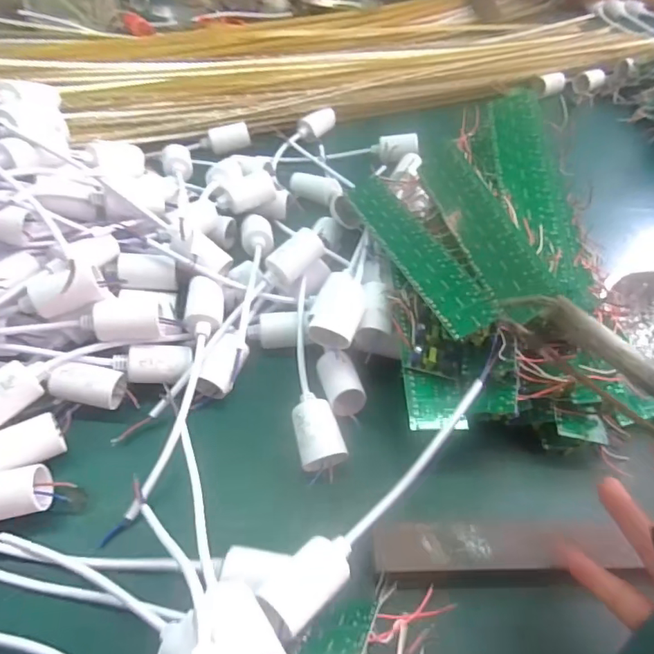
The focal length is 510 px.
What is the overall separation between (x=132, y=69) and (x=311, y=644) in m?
0.64

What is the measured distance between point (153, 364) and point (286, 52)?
0.54m

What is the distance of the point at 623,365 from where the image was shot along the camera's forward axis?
222 mm

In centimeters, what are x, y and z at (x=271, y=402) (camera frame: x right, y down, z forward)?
(-4.3, 6.0, 39.9)

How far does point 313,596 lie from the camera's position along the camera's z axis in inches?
9.75

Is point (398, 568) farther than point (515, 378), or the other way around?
point (515, 378)

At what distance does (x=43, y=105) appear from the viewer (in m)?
0.44

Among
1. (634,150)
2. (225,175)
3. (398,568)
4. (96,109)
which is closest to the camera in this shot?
(398,568)

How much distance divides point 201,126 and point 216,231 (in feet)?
0.57

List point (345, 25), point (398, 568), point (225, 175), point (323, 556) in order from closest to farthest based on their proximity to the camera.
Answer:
1. point (323, 556)
2. point (398, 568)
3. point (225, 175)
4. point (345, 25)

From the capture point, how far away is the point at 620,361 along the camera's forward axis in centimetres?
22.3

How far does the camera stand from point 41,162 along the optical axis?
0.40 meters

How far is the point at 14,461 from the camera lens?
329 millimetres

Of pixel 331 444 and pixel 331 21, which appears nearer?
pixel 331 444

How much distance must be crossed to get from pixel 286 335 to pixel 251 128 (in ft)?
1.00

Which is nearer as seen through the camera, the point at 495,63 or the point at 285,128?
the point at 285,128

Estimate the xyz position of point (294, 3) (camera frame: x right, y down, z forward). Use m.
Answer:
(-0.050, -0.517, 0.846)

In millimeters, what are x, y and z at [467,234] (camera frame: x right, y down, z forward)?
(102, -66, 365)

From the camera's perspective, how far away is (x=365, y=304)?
0.37 m

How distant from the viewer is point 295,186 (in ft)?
1.74

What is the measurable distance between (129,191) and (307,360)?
0.657 feet

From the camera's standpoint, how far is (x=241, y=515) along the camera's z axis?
1.093 feet

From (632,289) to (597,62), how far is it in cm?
46.9
